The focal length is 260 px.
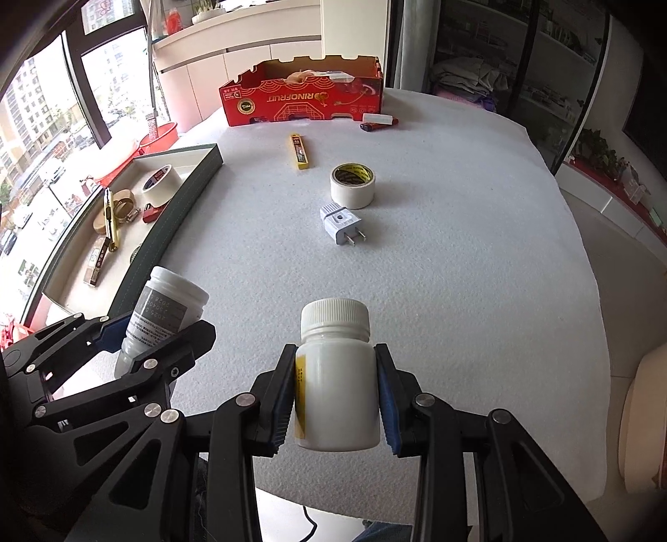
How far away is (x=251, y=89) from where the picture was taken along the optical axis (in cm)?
33.3

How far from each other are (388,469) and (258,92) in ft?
1.746

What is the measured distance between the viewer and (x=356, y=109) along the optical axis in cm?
36.8

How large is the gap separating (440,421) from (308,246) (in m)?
0.203

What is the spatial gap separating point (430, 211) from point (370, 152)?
0.135 m

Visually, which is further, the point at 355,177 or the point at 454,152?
the point at 454,152

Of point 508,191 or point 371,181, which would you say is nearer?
point 371,181

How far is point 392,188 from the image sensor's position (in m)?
0.287

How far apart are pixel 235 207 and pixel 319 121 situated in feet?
0.809

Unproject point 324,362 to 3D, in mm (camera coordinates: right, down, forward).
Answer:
(-5, 29, 93)

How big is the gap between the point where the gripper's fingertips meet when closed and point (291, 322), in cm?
8.6

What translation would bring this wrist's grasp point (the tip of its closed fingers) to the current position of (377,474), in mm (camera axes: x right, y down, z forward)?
(28, 97, 14)

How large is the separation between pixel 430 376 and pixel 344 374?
120mm

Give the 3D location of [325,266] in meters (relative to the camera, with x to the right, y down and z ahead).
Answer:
(-0.010, -0.017, 0.233)

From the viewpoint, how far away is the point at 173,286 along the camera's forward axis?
114 mm

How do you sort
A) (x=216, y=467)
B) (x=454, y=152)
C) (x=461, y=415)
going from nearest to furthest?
(x=216, y=467)
(x=461, y=415)
(x=454, y=152)

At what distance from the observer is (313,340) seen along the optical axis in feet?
0.329

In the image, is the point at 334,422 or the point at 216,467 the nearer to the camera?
the point at 216,467

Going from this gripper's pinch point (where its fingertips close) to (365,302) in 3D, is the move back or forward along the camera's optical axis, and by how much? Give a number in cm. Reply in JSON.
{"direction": "forward", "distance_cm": 8.5}

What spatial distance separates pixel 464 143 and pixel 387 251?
0.996 feet

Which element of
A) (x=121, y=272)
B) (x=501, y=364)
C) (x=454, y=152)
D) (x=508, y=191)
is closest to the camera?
(x=501, y=364)

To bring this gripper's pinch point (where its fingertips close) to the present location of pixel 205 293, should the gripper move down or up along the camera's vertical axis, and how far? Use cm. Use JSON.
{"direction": "up", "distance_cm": 3.2}

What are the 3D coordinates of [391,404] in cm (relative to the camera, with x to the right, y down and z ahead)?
(1.8, 3.9, 7.7)

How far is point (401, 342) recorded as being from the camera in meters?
0.196

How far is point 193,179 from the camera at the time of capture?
0.885ft

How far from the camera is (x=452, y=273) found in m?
0.227

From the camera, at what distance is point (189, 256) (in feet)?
0.793
